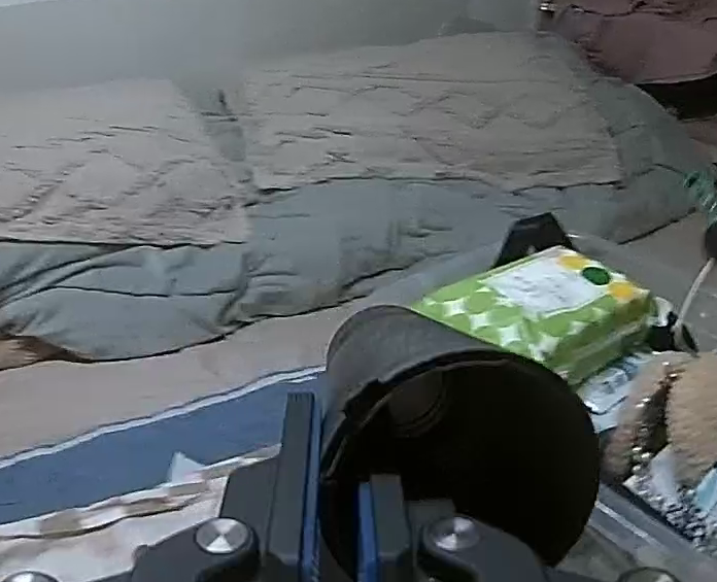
> Please identify which of the beige plush at (x=698, y=401) and the green wipes pack at (x=534, y=308) is nearest the camera. Reply in plain English.
Out of the beige plush at (x=698, y=401) and the green wipes pack at (x=534, y=308), closest to the camera is the beige plush.
> In this picture, how far from the camera is the black tube-shaped cup at (x=456, y=452)? Reply in plain English.
The black tube-shaped cup at (x=456, y=452) sits 14.5 centimetres from the camera.
> does the spot at (x=354, y=24) sit further than 300 centimetres away from the lens
(Y/N)
N
> which one is more distant the spot at (x=186, y=483) or the spot at (x=348, y=12)
Reply in plain English.
Of the spot at (x=186, y=483) and the spot at (x=348, y=12), the camera is farther from the spot at (x=348, y=12).
> How far from the beige plush at (x=698, y=401) is the green wipes pack at (x=534, y=308)? Reply in plain English.
As the crow flies, the green wipes pack at (x=534, y=308) to the beige plush at (x=698, y=401) is 13.5 centimetres.
> please estimate depth for the spot at (x=562, y=67)
Reply in plain English.
From the look of it, the spot at (x=562, y=67) is 118.6 centimetres from the camera.
> depth check: the spot at (x=473, y=430) beyond the spot at (x=412, y=153)? (Y/N)
N
> Depth of the spot at (x=409, y=136) from the viewer? Reply in plain English.
The camera is separated from the spot at (x=409, y=136) by 98.4 centimetres.
